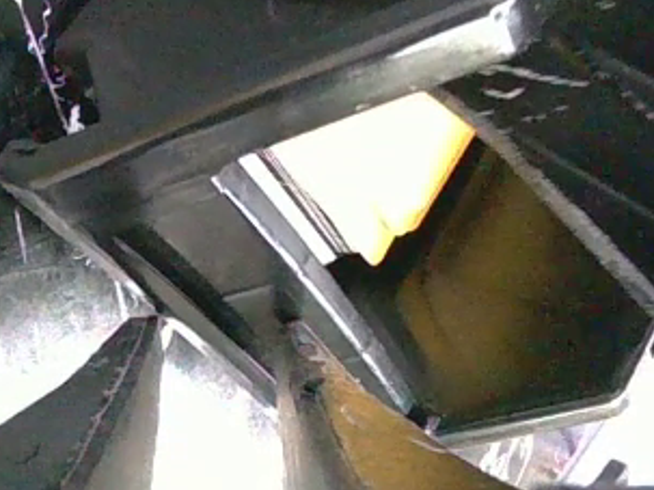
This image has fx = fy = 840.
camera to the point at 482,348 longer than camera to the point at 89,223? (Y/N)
Y
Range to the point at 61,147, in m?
approximately 0.103 m
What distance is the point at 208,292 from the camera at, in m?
approximately 0.133 m
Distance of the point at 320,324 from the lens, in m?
approximately 0.145 m
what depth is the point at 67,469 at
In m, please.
approximately 0.078 m
